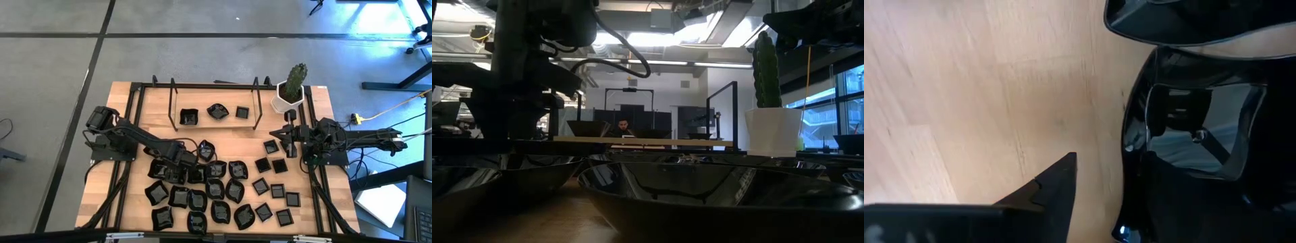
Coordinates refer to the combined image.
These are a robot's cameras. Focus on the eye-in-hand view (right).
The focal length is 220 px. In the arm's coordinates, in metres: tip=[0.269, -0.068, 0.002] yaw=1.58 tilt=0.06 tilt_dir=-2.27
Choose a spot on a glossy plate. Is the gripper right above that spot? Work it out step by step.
Glossy plate: pixel (1201, 135)
Where the gripper would land: (1101, 149)
Gap right in the picture ≈ 0.050 m
Gap up in the picture ≈ 0.013 m
Picture right, in the arm's axes = (cos(yaw), sin(yaw)) = (cos(1.58), sin(1.58)) = (-0.009, 1.000)
Picture up, in the arm's axes = (-sin(yaw), cos(yaw)) = (-1.000, -0.009)
Move = gap right · picture right + gap up · picture up = 0.050 · (-0.009, 1.000) + 0.013 · (-1.000, -0.009) = (-0.013, 0.050) m
Target = tip + move = (0.269, -0.068) + (-0.013, 0.050) = (0.256, -0.018) m
Distance to move = √((-0.013)² + 0.050²) = 0.052 m
Lined up (within 0.02 m)? 0.052 ≥ 0.02, so no
